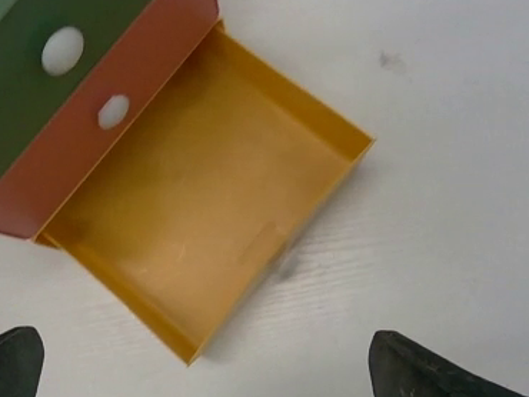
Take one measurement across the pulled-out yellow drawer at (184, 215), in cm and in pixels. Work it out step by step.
True size ≈ 18.8 cm
Edges: (118, 295), (294, 85)
Size in the image = sqrt((294 - 118)^2 + (295 - 85)^2) = 274 px
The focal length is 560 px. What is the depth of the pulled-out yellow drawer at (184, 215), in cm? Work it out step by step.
Depth = focal length * true size / size in the image = 560 * 18.8 / 274 = 38.4 cm
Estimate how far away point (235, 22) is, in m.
0.42
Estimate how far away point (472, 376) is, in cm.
10.7
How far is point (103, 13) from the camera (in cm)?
25.1
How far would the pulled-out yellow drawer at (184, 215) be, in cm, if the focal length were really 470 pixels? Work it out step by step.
Depth = focal length * true size / size in the image = 470 * 18.8 / 274 = 32.2 cm
